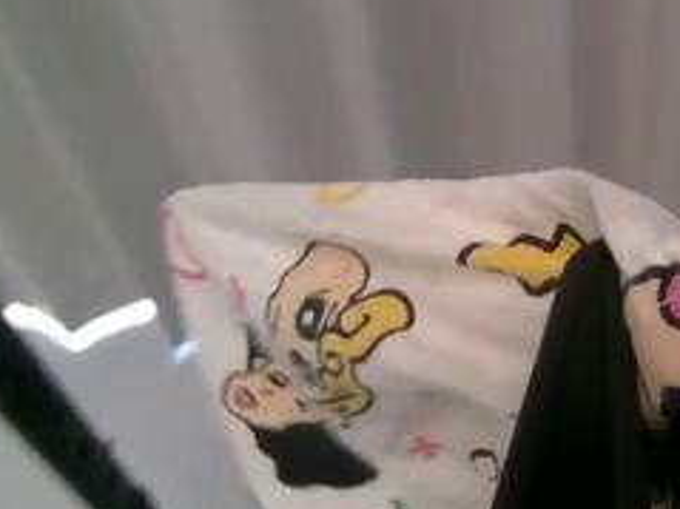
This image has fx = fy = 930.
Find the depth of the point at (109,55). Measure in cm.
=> 119.3 cm
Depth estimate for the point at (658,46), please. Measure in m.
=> 1.084 m
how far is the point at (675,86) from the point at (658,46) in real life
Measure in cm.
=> 7.1 cm
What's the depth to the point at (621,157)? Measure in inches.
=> 48.3 in
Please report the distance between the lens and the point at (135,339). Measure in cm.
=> 158.5 cm
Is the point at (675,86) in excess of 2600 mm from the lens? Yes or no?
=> No
